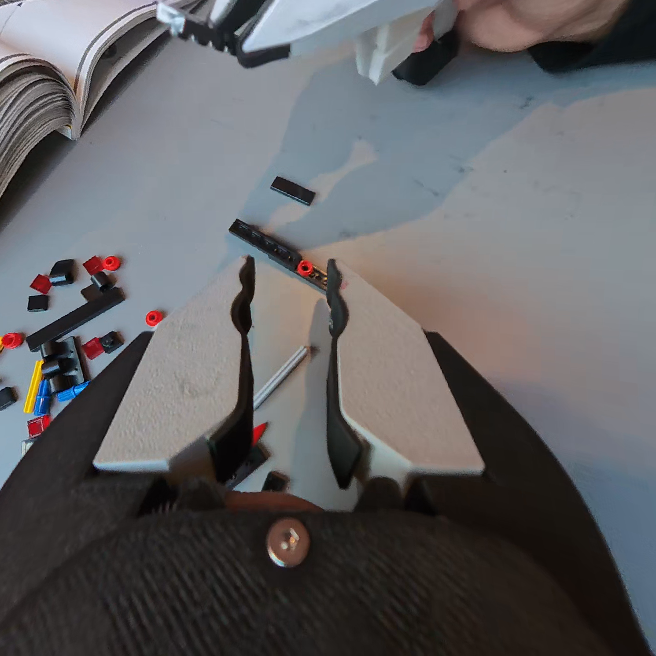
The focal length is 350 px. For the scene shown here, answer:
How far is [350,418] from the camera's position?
2.92 inches

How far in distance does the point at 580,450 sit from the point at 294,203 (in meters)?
0.177

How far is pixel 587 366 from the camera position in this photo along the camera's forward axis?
0.603 ft

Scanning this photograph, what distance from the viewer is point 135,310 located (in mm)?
168

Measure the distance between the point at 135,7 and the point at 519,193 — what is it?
9.64 inches

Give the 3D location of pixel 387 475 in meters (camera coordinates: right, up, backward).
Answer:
(0.010, -0.026, -0.070)

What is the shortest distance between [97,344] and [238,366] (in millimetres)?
118

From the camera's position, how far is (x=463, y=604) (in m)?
0.050

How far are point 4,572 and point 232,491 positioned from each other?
11.1 cm

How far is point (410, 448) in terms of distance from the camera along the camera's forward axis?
70mm

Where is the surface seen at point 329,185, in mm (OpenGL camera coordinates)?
(0, 81, -192)

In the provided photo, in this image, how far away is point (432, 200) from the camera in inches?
7.69

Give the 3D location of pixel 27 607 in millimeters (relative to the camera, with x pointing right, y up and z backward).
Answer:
(-38, -34, -44)

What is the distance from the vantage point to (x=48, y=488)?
0.190ft

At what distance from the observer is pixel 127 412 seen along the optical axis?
2.77 inches

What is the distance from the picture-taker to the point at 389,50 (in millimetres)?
126

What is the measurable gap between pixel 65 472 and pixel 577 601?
3.15 inches

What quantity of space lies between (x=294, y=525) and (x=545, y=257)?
19.3 cm
